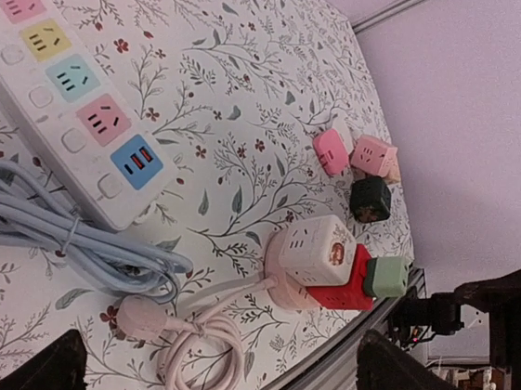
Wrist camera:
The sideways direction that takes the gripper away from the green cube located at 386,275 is left.
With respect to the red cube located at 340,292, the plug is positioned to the left in the frame.
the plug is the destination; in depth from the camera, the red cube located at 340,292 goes closer
